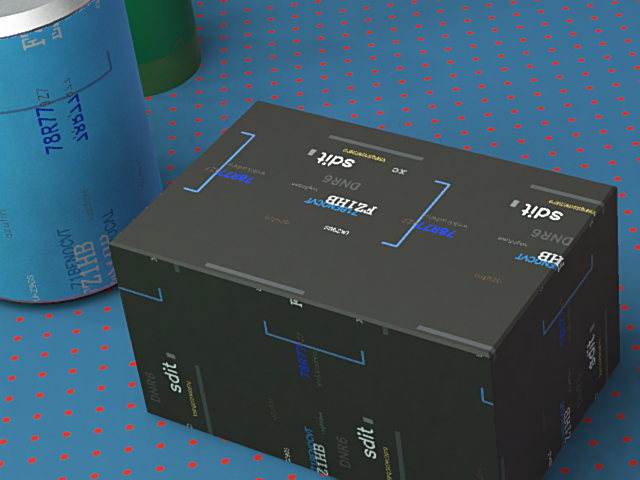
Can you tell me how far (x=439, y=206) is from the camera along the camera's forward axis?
51.4 cm

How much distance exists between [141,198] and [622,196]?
6.44 inches

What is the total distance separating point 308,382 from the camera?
50.7cm

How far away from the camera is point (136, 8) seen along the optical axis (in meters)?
0.682

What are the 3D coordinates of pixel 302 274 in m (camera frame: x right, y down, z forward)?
(-0.005, 0.009, 0.497)

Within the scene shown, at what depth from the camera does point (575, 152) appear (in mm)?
644

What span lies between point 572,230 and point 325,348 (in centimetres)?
7.5

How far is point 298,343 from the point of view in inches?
19.67

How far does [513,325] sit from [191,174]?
12.0cm

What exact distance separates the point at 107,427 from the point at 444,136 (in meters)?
0.179

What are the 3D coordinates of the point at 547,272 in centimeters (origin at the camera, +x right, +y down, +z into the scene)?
(6.1, 0.9, 48.5)

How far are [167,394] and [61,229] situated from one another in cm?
7.3

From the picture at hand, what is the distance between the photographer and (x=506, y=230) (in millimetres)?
502

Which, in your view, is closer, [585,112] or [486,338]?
[486,338]

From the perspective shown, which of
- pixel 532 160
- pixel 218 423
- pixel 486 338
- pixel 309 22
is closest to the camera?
pixel 486 338

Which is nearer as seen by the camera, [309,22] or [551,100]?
[551,100]

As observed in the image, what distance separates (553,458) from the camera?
1.712 feet

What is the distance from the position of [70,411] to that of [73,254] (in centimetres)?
5.6

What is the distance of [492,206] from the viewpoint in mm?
511

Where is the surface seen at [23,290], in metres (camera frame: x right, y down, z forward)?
(-0.098, 0.017, 0.601)

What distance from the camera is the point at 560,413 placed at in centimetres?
51.8

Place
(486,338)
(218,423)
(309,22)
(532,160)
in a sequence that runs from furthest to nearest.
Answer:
(309,22), (532,160), (218,423), (486,338)
